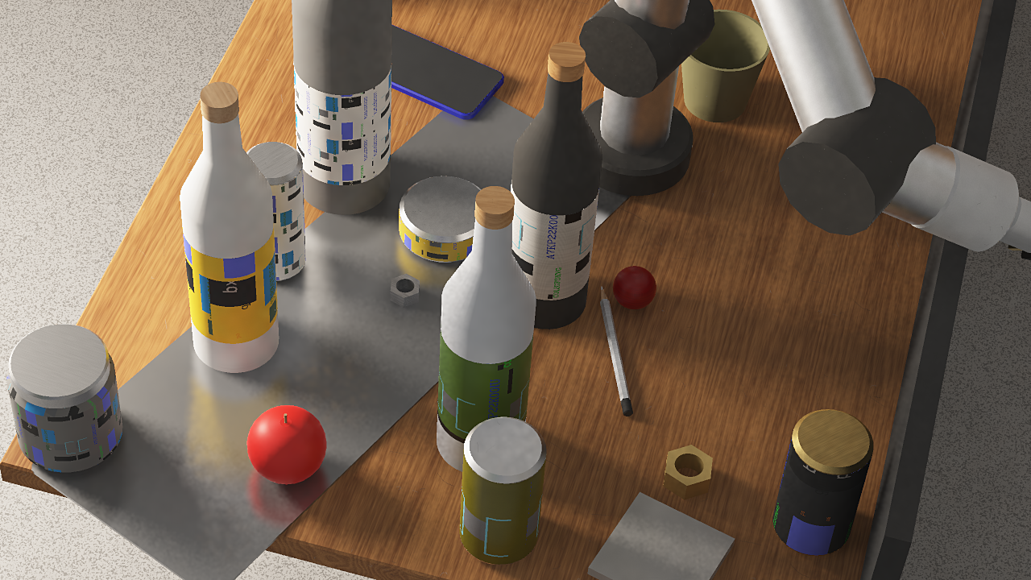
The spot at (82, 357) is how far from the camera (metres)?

1.82

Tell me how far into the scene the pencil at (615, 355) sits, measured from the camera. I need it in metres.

1.97

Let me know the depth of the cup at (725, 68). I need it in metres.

2.22

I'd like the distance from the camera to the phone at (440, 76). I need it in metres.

2.20

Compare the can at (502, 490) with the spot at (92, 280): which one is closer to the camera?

can at (502, 490)

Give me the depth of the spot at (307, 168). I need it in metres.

2.05

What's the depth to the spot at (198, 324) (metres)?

1.91

